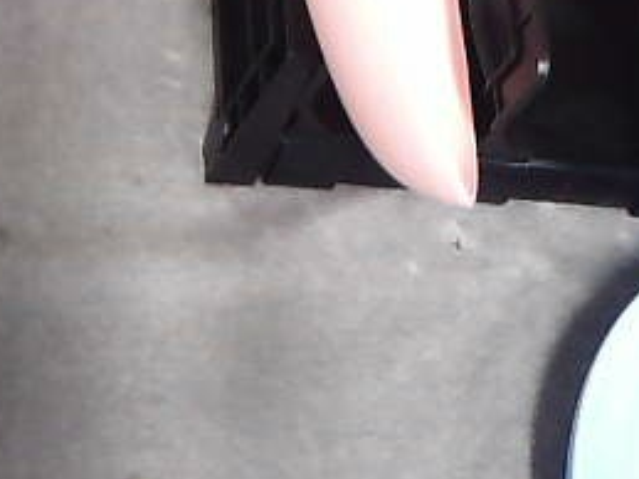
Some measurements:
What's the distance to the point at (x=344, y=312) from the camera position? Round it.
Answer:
36 centimeters
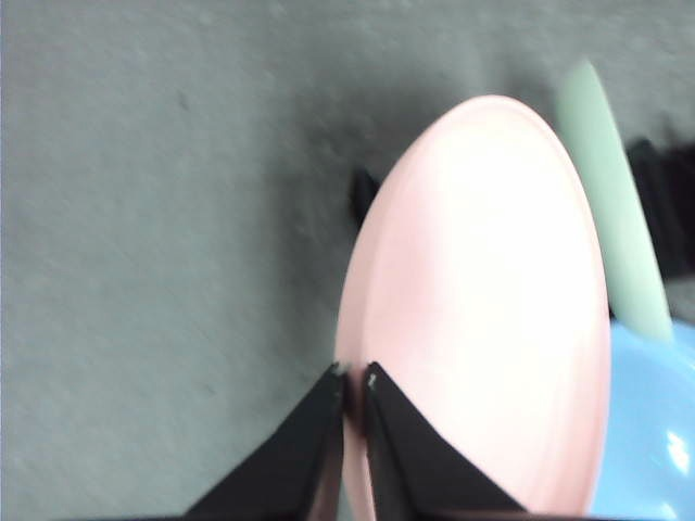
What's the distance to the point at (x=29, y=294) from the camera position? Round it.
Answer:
39 centimeters
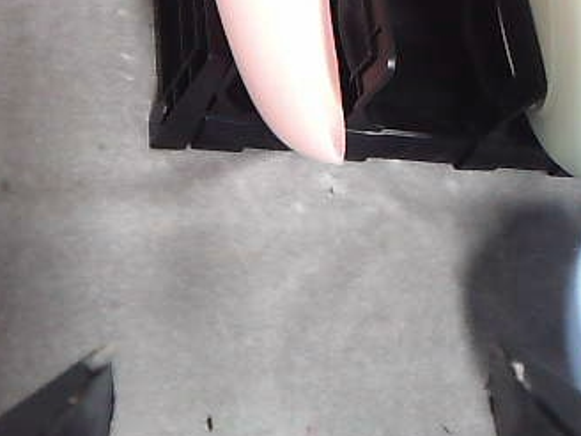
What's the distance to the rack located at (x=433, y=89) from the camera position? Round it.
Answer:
41 centimeters
